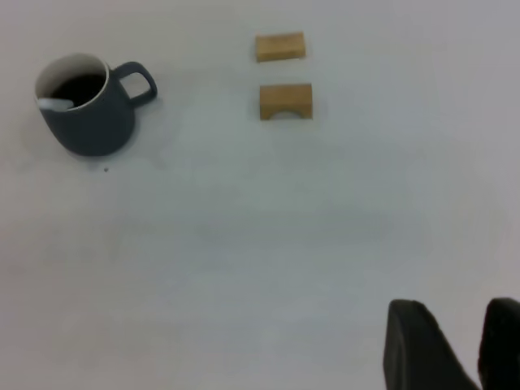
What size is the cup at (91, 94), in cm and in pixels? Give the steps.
Physical size ≈ 10.4 cm
Opposite edges: (61, 144), (109, 67)
Size in the image = √((109 − 61)² + (144 − 67)²) = 91 px
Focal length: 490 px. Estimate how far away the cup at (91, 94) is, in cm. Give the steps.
Distance from the camera = focal length × physical size ÷ size in the image = 490 × 10.4 ÷ 91 = 56.0 cm
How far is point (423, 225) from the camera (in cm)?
50.5
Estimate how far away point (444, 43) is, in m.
0.616
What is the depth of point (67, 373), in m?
0.457
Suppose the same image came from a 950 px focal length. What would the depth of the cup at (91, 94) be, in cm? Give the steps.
Distance from the camera = focal length × physical size ÷ size in the image = 950 × 10.4 ÷ 91 = 108.6 cm
